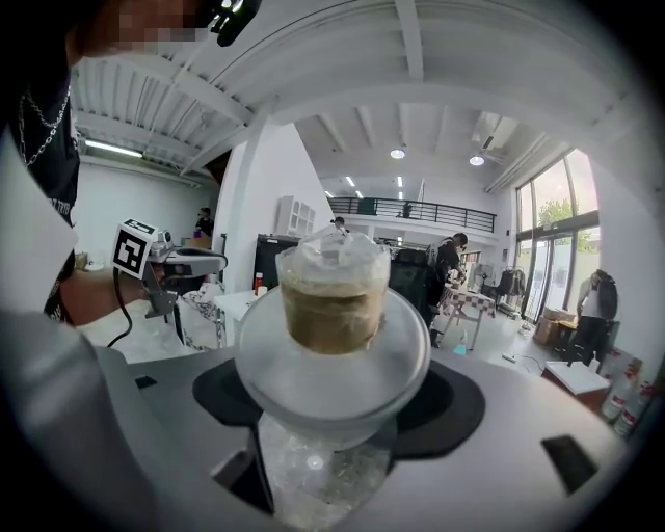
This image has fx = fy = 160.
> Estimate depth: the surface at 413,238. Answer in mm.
approximately 6765 millimetres
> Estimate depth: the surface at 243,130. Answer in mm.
approximately 1489 millimetres
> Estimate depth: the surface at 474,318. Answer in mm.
approximately 1672 millimetres
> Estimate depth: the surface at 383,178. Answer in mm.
approximately 6949 millimetres
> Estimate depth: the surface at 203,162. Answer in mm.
approximately 2247 millimetres
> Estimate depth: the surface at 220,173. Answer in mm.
approximately 2594 millimetres
